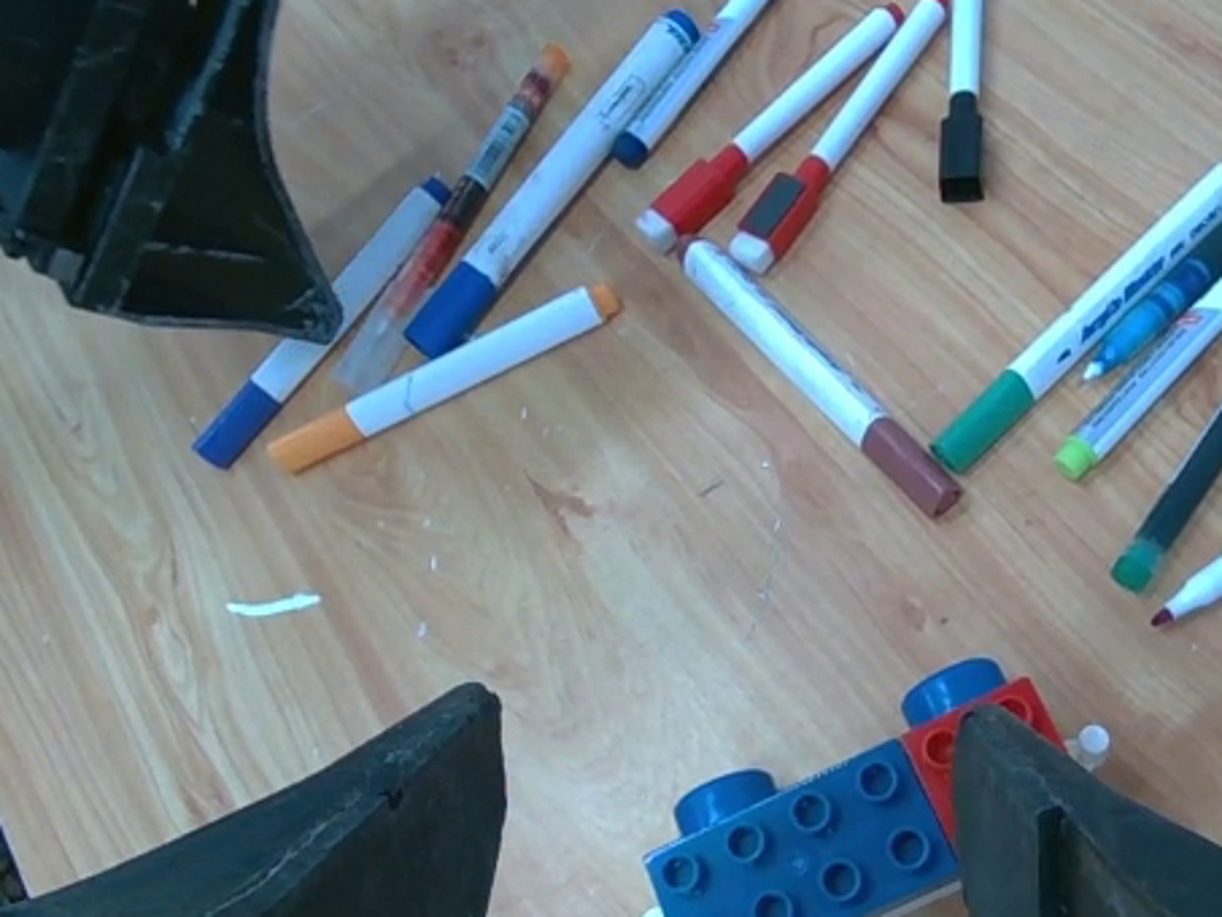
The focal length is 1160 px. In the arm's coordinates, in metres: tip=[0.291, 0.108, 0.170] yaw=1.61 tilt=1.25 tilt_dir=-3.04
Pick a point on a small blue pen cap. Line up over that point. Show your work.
Small blue pen cap: pixel (459, 300)
Where the gripper would land: (844, 845)
Error right in the image: about -0.125 m
Error up in the image: about 0.178 m
Image right, in the arm's axes = (cos(yaw), sin(yaw)) = (cos(1.61), sin(1.61)) = (-0.039, 0.999)
Image up, in the arm's axes = (-sin(yaw), cos(yaw)) = (-0.999, -0.039)
Move = error right * image right + error up * image up = -0.125 * (-0.039, 0.999) + 0.178 * (-0.999, -0.039) = (-0.173, -0.132) m
New position = tip + move = (0.291, 0.108) + (-0.173, -0.132) = (0.118, -0.024) m
Distance to move = sqrt((-0.173)^2 + (-0.132)^2) = 0.218 m
Lined up already (within 0.02 m)? 0.218 >= 0.02, so no
